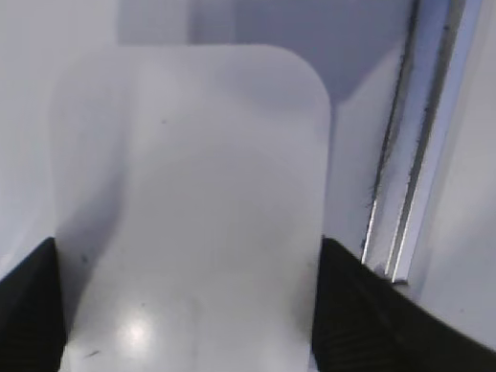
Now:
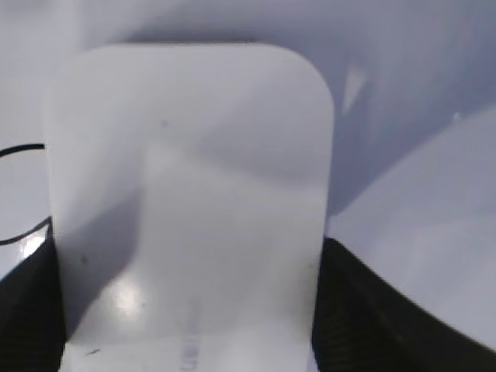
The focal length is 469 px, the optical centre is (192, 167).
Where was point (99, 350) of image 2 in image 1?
moved
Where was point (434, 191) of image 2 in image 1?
out of view
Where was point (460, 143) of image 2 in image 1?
out of view
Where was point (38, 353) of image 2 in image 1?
on the gripper
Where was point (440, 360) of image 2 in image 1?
on the gripper
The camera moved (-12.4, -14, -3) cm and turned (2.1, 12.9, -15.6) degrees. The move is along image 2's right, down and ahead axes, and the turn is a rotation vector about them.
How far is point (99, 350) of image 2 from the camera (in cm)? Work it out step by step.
Match in image 1: it moved, so can't triangulate
Estimated depth ≈ 11.5 cm
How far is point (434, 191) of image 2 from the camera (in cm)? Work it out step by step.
Match in image 1: out of view, so can't triangulate
Estimated depth ≈ 14.0 cm
